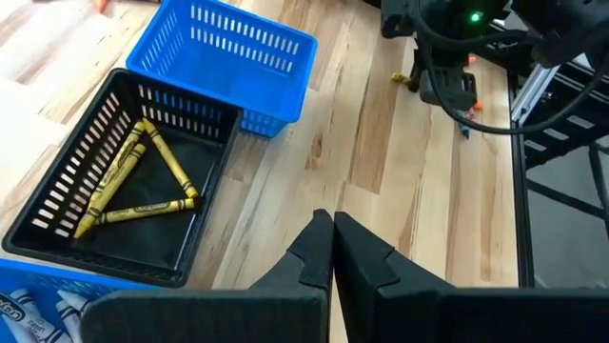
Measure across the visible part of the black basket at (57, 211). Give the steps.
Physical span ≈ 15.6 cm
Edge pixels: (91, 270), (157, 81)
Span in the image = √((157 − 91)² + (270 − 81)²) = 200 px
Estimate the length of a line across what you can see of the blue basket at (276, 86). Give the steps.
Physical span ≈ 15.3 cm
Edge pixels: (143, 31), (305, 92)
Span in the image = √((305 − 143)² + (92 − 31)²) = 173 px
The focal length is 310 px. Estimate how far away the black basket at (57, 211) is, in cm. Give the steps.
Depth = focal length × physical span / span in the image = 310 × 15.6 / 200 = 24.2 cm
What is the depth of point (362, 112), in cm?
38.0
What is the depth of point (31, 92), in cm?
28.0
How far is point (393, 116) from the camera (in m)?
0.39
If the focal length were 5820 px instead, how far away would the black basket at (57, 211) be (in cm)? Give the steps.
Depth = focal length × physical span / span in the image = 5820 × 15.6 / 200 = 454.0 cm
